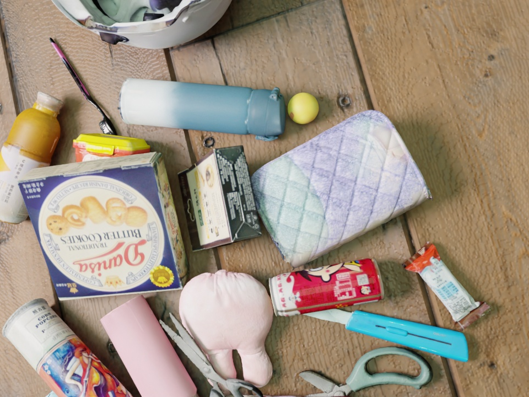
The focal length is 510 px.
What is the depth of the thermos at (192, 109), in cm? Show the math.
Edges: (119, 103), (286, 115)
Actual span parallel to the image plane ≈ 22.4 cm
Span in pixels = sqrt((286 - 119)^2 + (115 - 103)^2) = 167 px
Distance from the camera = focal length * actual span / span in pixels = 510 * 22.4 / 167 = 68.4 cm
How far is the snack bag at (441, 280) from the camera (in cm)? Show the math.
Edges: (416, 252), (476, 320)
Actual span parallel to the image plane ≈ 11.0 cm
Span in pixels = sqrt((476 - 416)^2 + (320 - 252)^2) = 91 px
Distance from the camera = focal length * actual span / span in pixels = 510 * 11.0 / 91 = 61.6 cm
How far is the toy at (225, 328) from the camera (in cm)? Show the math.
Edges: (224, 269), (225, 378)
Actual span parallel to the image plane ≈ 14.0 cm
Span in pixels = sqrt((225 - 224)^2 + (378 - 269)^2) = 109 px
Distance from the camera = focal length * actual span / span in pixels = 510 * 14.0 / 109 = 65.5 cm
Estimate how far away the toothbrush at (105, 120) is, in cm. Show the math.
Edges: (52, 38), (110, 134)
Actual span parallel to the image plane ≈ 16.5 cm
Span in pixels = sqrt((110 - 52)^2 + (134 - 38)^2) = 112 px
Distance from the camera = focal length * actual span / span in pixels = 510 * 16.5 / 112 = 75.1 cm
